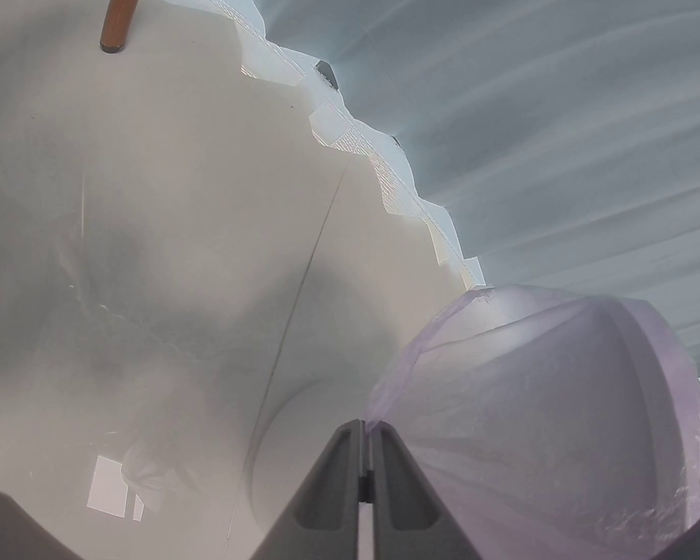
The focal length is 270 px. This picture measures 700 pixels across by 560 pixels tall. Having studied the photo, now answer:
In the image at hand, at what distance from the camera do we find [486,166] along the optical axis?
16.22 inches

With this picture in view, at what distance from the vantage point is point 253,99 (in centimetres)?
29.3

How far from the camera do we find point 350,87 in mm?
369

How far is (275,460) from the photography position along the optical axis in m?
0.178

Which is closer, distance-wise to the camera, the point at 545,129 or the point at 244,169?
the point at 244,169

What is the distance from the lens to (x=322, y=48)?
34.6cm

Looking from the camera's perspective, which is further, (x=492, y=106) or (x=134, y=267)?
(x=492, y=106)

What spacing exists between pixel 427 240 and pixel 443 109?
0.853 ft

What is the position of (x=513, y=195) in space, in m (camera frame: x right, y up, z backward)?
(0.355, 0.187, -0.509)

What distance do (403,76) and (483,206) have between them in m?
0.348

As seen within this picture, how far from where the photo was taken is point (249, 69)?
301mm

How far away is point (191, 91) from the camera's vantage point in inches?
8.91

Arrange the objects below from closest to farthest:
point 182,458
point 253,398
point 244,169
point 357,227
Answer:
point 182,458, point 253,398, point 244,169, point 357,227

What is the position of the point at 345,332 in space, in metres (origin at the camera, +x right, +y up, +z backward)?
(-0.006, -0.059, -0.296)

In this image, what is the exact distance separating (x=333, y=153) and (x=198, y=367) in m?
0.339

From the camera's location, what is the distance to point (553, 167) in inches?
16.69

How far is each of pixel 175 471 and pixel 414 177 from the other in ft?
1.787

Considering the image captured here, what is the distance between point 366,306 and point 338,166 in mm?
213

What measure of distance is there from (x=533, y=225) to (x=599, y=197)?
156 mm

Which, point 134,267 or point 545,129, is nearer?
point 134,267

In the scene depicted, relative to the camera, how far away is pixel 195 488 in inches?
5.55

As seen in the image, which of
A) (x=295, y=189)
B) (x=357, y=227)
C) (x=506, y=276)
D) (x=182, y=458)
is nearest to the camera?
(x=182, y=458)

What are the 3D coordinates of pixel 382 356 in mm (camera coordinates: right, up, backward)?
(42, -99, -333)
